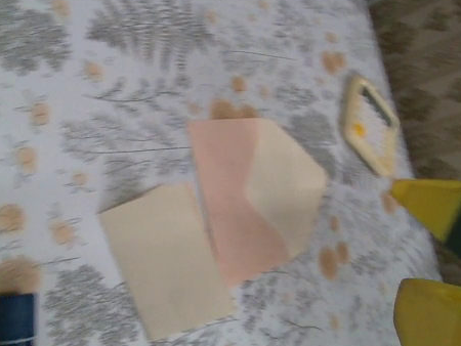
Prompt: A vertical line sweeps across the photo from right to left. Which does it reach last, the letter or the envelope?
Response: the letter

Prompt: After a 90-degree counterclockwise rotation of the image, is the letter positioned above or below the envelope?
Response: below

